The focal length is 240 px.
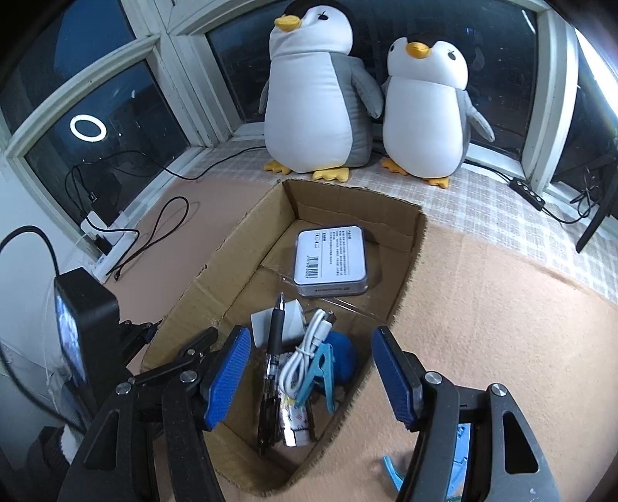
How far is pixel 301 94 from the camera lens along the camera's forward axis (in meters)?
0.259

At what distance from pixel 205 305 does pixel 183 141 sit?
1.735 feet

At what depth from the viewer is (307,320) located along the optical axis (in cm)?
22.3

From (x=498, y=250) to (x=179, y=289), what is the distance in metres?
0.409

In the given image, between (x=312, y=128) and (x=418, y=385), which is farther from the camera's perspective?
(x=312, y=128)

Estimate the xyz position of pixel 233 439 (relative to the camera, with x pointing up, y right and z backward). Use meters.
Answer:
(-0.151, -0.068, -0.165)

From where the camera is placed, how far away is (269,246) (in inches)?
11.10

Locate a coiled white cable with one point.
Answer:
(305, 355)

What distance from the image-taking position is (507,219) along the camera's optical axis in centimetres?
23.9

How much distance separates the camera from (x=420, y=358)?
0.186 m

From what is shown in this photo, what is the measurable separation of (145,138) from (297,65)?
432 millimetres

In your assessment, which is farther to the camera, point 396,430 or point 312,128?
point 312,128

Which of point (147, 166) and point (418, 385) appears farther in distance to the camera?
point (147, 166)

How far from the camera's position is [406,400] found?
66 mm

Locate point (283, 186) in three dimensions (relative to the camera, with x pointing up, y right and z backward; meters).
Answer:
(0.096, -0.031, -0.266)

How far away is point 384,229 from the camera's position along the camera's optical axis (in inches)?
9.37

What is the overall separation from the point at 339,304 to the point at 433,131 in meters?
0.237

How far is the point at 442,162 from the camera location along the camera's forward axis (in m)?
0.258
